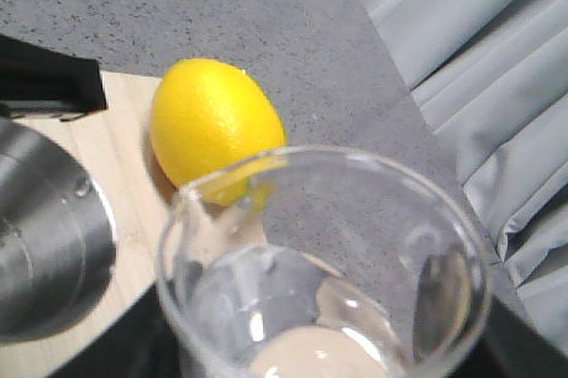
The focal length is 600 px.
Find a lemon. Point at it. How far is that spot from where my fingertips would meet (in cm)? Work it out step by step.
Where the fingertips would meet: at (321, 303), depth: about 11.7 cm
Lemon: at (213, 120), depth: about 29.2 cm
Forward = object depth - fingertip depth = 29.2 - 11.7 = 17.5 cm
Right of the fingertips: about -5.2 cm
Down from the fingertips: about -4.1 cm
Straight-line distance = sqrt(forward^2 + right^2 + down^2) = sqrt(17.5^2 + (-5.2)^2 + (-4.1)^2) = 18.7 cm
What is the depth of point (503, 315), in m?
0.092
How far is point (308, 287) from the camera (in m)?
0.120
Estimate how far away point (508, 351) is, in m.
0.082
